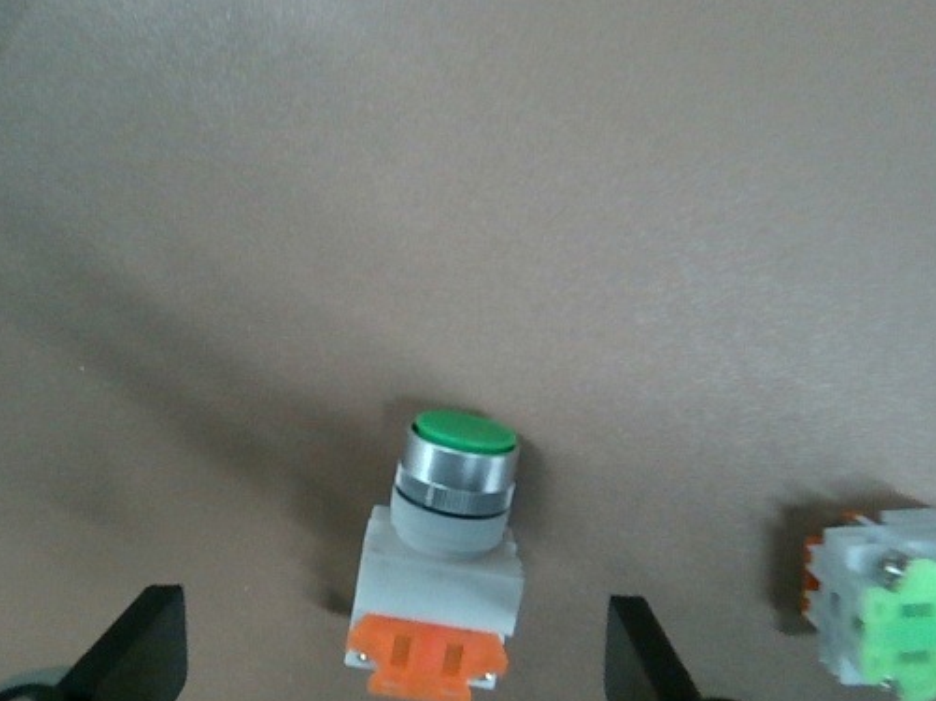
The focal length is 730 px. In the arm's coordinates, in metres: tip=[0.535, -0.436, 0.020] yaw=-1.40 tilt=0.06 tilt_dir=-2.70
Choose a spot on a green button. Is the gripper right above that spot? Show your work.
Green button: pixel (460, 430)
Where the gripper would land: (397, 637)
Offset right in the image ≈ 0.015 m
Offset up in the image ≈ 0.047 m
Image right, in the arm's axes = (cos(yaw), sin(yaw)) = (cos(-1.40), sin(-1.40)) = (0.170, -0.985)
Image up, in the arm's axes = (-sin(yaw), cos(yaw)) = (0.985, 0.170)
Move = offset right × image right + offset up × image up = 0.015 × (0.170, -0.985) + 0.047 × (0.985, 0.170) = (0.049, -0.007) m
Target = tip + move = (0.535, -0.436) + (0.049, -0.007) = (0.584, -0.443) m
Distance to move = √(0.049² + (-0.007)²) = 0.049 m
Lined up (within 0.02 m)? 0.049 ≥ 0.02, so no
